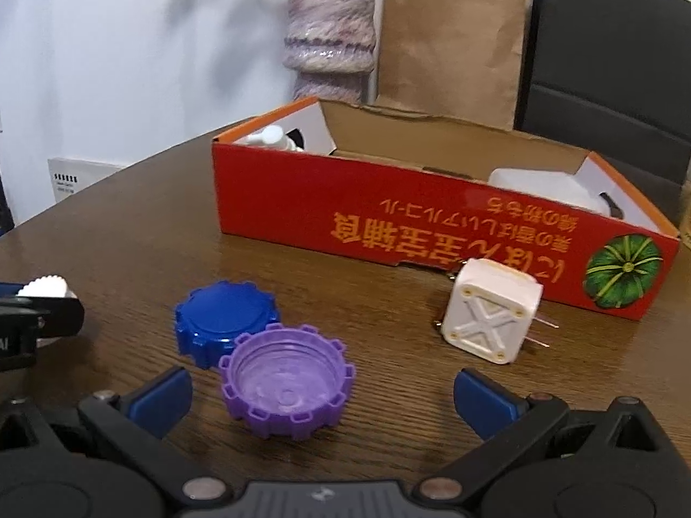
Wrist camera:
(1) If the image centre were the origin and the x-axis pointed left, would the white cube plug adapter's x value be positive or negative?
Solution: negative
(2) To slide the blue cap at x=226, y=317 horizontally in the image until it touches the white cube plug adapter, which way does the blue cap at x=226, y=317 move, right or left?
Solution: right
